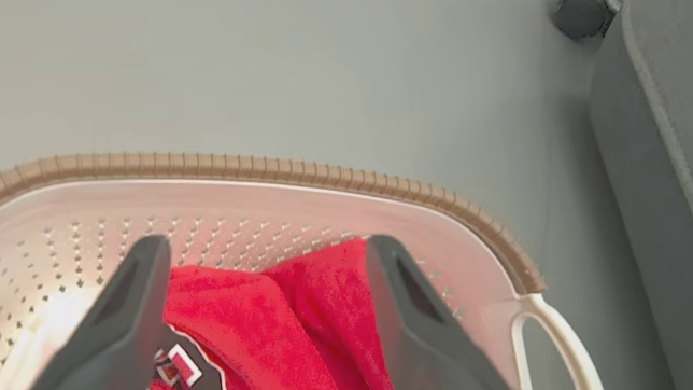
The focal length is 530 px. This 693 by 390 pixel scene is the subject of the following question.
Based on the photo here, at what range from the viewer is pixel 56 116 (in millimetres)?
372

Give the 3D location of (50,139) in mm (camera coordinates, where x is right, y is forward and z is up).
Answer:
(-215, 363, 41)

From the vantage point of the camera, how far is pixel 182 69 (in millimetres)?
432

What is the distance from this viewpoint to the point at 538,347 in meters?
0.456

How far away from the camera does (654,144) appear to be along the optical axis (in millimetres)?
458

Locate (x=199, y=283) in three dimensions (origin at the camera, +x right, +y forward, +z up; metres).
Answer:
(-0.086, 0.302, -0.053)

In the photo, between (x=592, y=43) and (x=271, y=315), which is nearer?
(x=271, y=315)

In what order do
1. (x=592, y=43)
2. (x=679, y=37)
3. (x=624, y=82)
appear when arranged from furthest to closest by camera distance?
(x=592, y=43) > (x=624, y=82) > (x=679, y=37)

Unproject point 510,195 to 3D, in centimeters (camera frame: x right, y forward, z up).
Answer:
(15.6, 52.1, -0.1)

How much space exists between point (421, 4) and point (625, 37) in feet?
0.653

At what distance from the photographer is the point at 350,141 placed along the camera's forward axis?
471 mm

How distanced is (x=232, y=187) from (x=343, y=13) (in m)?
0.336

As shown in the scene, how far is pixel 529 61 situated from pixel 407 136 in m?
0.210

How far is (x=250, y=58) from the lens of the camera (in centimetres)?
46.4

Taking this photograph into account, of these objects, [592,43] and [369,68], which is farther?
[592,43]

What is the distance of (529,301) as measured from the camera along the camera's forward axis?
27.5cm

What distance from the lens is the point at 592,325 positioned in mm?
495

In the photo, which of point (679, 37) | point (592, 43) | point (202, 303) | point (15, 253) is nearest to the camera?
point (15, 253)

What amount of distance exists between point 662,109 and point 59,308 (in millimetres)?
472

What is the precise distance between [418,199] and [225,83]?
0.237 meters

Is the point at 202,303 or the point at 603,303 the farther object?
the point at 603,303

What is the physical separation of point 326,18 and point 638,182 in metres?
0.318

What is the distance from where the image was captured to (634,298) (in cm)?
52.9
